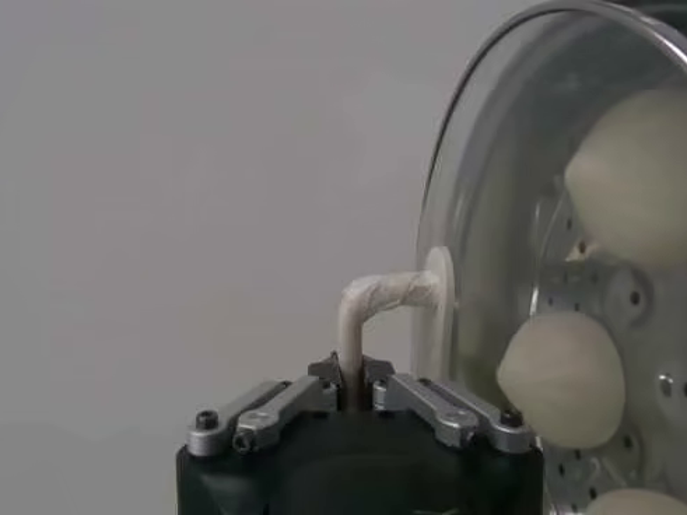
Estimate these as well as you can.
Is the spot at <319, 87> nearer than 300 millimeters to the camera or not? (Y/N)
N
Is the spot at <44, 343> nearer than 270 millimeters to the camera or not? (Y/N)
N
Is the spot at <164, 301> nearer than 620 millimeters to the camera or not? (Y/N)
Y
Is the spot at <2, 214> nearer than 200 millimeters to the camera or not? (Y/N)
N
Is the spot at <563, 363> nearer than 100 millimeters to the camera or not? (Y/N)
N
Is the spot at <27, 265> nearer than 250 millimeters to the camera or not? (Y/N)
N
